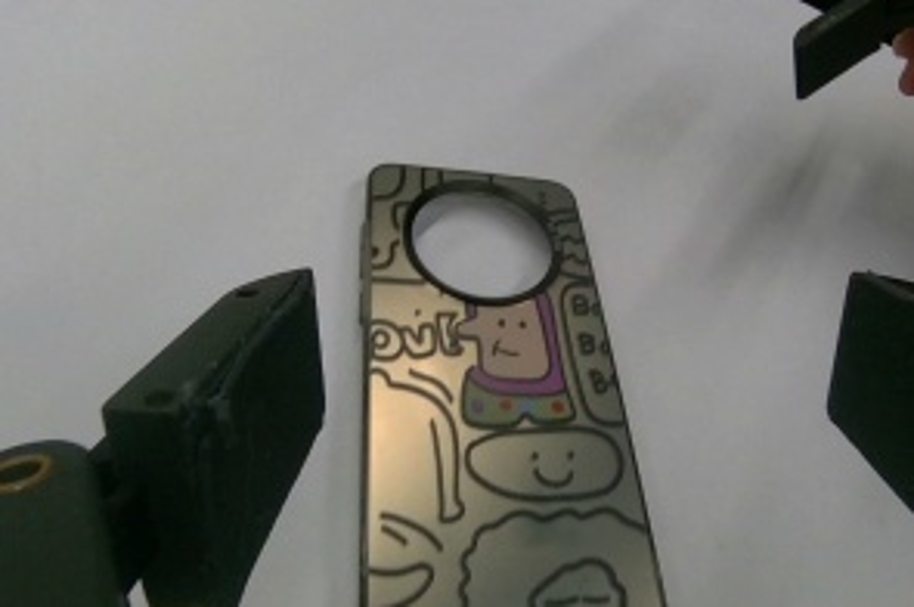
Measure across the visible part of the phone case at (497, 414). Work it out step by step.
Actual span ~ 7.6 cm
Opposite edges: (367, 414), (624, 414)
Span in the image = 624 - 367 = 257 px
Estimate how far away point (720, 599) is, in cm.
19.1
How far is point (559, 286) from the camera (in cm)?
22.9
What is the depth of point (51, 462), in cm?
6.6
